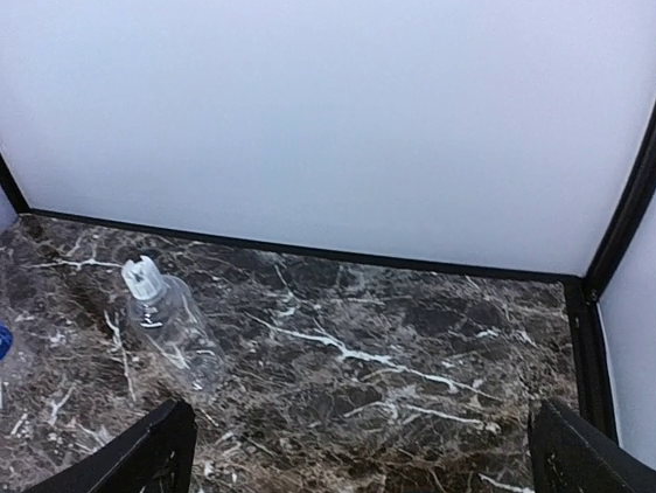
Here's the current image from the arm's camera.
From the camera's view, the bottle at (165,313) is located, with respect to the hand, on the left.
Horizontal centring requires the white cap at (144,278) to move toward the right.
